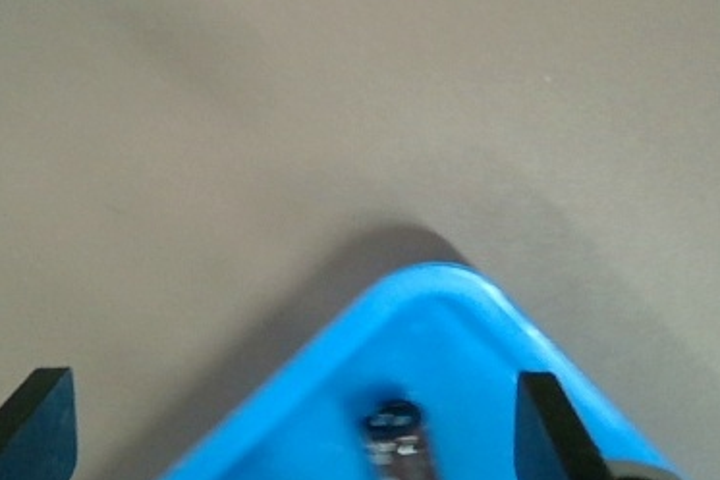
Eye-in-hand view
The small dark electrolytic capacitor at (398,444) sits 18 cm from the gripper's fingertips.
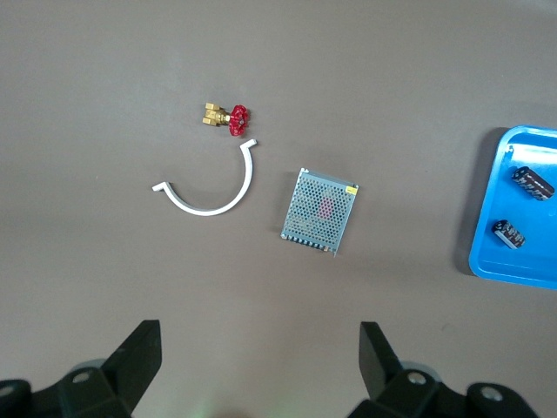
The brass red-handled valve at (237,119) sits 44 cm from the gripper's fingertips.
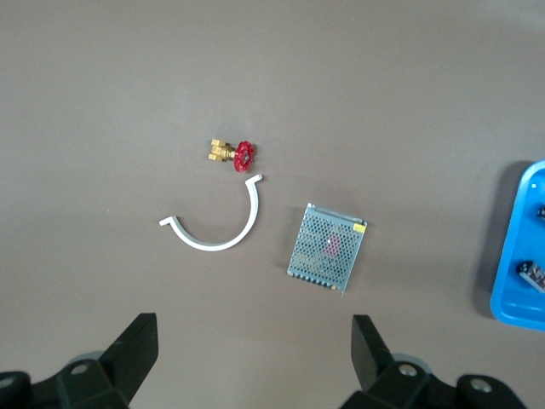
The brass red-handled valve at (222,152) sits 42 cm from the gripper's fingertips.
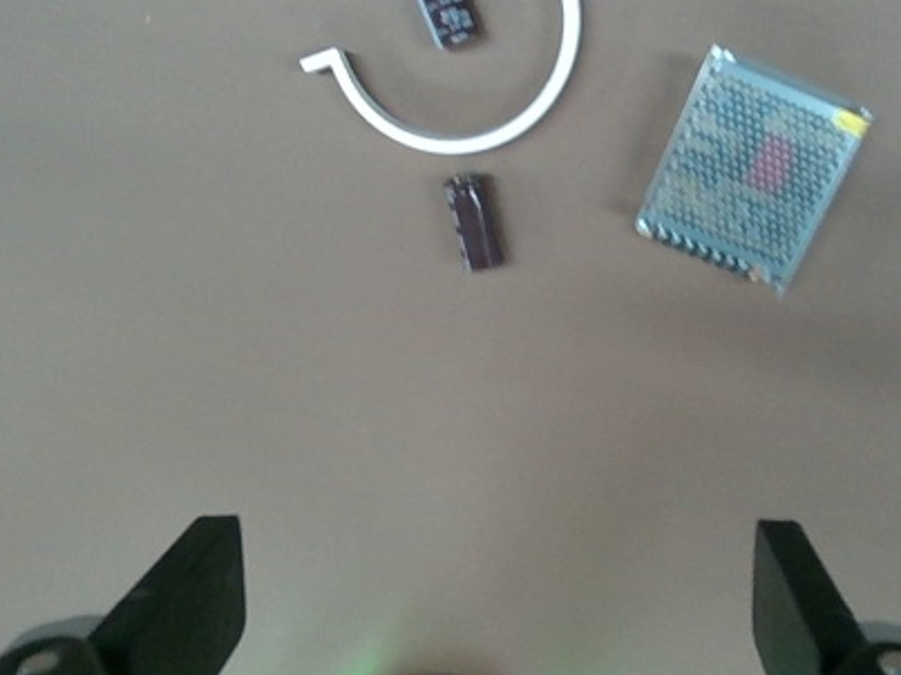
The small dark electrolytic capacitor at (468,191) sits 42 cm from the gripper's fingertips.
